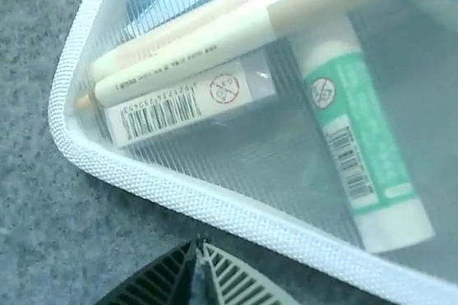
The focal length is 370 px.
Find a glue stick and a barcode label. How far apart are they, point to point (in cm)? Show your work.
Glue stick: at (392, 221), depth ≈ 12.0 cm
Barcode label: at (343, 145), depth ≈ 12.7 cm
Difference in the image plane ≈ 2.9 cm
Depth difference = 12.7 − 12.0 = 0.7 cm
Total distance = √(difference in the image plane² + depth difference²) = √(2.9² + 0.7²) = 3.0 cm
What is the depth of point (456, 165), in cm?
12.4
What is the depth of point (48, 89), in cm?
16.1
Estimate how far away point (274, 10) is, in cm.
12.4
